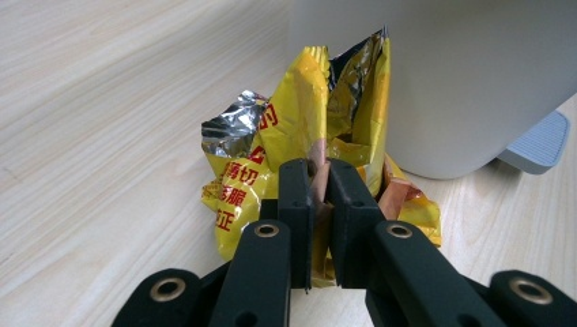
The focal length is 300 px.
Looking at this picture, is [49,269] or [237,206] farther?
[49,269]

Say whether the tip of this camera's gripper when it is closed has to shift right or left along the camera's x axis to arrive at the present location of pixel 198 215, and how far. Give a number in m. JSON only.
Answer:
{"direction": "left", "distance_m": 0.065}

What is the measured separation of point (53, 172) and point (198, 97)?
10.9 cm

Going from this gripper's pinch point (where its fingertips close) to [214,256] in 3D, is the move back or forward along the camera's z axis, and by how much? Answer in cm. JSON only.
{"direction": "forward", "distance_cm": 5.4}

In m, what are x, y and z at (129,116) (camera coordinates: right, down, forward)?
(-0.117, -0.035, 0.217)

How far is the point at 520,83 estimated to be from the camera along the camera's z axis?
137 millimetres

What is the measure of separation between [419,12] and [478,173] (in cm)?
14.3

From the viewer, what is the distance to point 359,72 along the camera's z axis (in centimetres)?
11.2

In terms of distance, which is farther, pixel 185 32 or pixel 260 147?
pixel 185 32

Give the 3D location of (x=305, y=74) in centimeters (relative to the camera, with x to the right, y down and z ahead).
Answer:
(0.6, -3.1, 10.1)

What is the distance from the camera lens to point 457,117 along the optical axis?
0.532 ft

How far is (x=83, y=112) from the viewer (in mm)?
216

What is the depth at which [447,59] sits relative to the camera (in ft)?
0.460

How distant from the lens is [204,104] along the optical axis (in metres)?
0.232

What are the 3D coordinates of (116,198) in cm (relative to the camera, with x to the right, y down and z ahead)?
(-10.6, 2.1, 18.0)

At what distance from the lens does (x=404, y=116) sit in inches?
7.02

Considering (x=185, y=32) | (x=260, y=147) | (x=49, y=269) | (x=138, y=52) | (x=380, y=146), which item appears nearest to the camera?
(x=380, y=146)

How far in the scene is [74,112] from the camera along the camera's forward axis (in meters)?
0.215

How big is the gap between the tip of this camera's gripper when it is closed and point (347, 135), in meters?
0.024

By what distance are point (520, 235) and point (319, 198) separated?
0.593 ft

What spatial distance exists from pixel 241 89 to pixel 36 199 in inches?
6.16

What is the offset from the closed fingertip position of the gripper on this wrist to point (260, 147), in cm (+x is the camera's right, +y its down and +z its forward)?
(-2.2, -1.4, 1.5)

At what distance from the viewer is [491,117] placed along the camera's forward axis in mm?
157

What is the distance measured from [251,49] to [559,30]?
223 mm

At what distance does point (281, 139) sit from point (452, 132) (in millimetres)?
111

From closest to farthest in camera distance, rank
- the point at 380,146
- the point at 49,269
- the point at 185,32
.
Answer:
1. the point at 380,146
2. the point at 49,269
3. the point at 185,32
